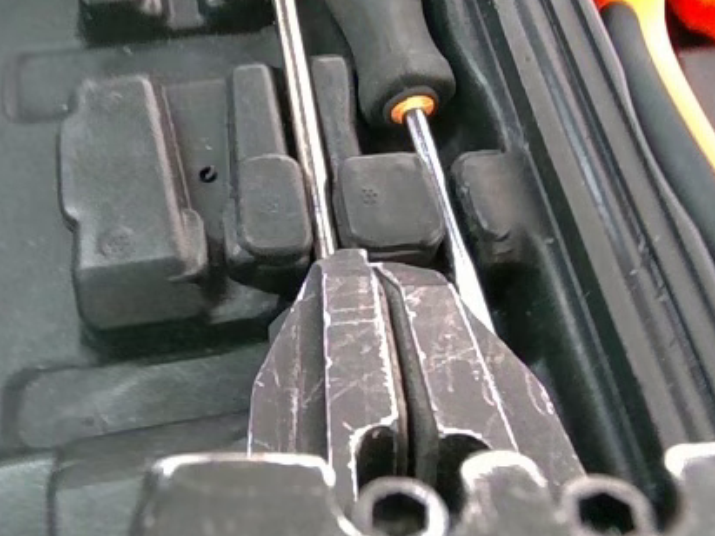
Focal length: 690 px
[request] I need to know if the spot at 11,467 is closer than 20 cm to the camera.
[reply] Yes.
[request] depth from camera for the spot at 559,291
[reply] About 12.0 cm.
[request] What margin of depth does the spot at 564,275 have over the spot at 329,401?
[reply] About 5.6 cm.
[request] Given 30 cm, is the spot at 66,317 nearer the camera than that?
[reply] Yes.
